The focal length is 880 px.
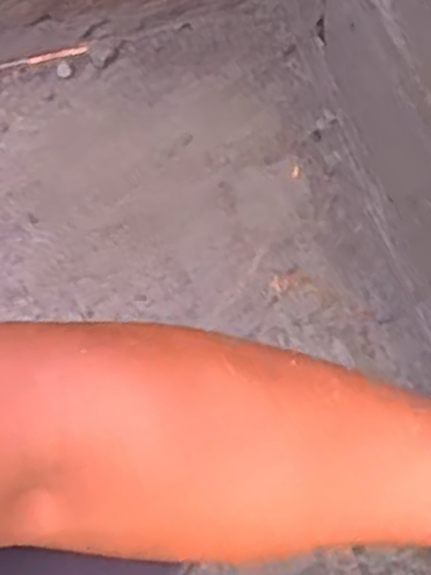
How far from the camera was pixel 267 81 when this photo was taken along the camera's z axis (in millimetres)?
1113

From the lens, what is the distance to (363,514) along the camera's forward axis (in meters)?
0.353

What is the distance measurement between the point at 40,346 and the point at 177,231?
0.720m

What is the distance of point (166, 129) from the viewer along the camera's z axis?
1076 mm

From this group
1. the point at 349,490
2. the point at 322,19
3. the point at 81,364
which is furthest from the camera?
the point at 322,19

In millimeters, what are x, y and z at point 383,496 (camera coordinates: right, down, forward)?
(66, 81, 354)

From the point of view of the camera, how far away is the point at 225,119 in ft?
3.563

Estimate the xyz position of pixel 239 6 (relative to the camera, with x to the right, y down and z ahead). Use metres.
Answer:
(0.033, -0.377, 1.156)

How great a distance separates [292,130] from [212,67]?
144mm

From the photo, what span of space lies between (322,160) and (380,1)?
266mm

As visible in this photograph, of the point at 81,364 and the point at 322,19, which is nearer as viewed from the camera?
the point at 81,364

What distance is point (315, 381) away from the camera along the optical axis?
0.355 metres

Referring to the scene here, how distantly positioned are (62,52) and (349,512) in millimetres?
888

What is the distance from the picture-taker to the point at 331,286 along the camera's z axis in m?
0.997

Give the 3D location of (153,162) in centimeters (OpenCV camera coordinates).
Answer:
(-7.5, -15.2, 106.2)

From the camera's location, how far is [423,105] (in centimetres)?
79.8

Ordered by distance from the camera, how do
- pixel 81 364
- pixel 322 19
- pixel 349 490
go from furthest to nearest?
pixel 322 19 > pixel 349 490 > pixel 81 364

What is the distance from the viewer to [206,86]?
3.645 ft

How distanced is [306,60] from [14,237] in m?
0.435

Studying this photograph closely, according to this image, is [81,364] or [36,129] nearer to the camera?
[81,364]

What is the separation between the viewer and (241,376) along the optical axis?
336mm

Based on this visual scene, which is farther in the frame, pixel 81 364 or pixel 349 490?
pixel 349 490

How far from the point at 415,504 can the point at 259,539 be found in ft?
0.212
